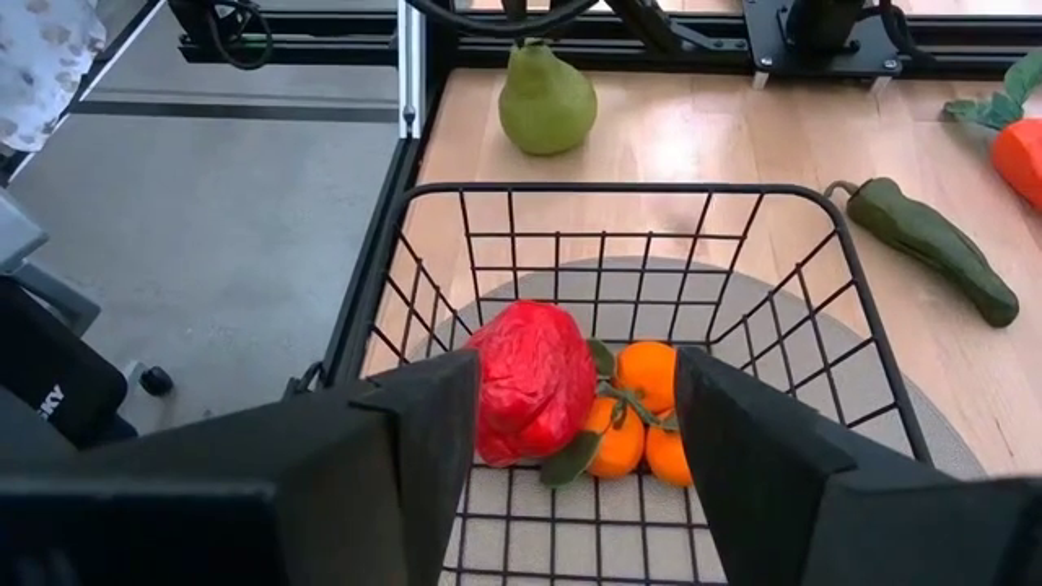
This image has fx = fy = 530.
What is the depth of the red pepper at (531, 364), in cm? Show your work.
True size ≈ 8.3 cm
Edges: (527, 302), (539, 456)
Apparent size = √((539 − 527)² + (456 − 302)²) = 154 px
Distance from the camera = focal length × true size / apparent size = 530 × 8.3 / 154 = 28.6 cm
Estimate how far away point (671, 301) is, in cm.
34.1
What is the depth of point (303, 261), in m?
1.41
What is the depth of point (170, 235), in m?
1.49
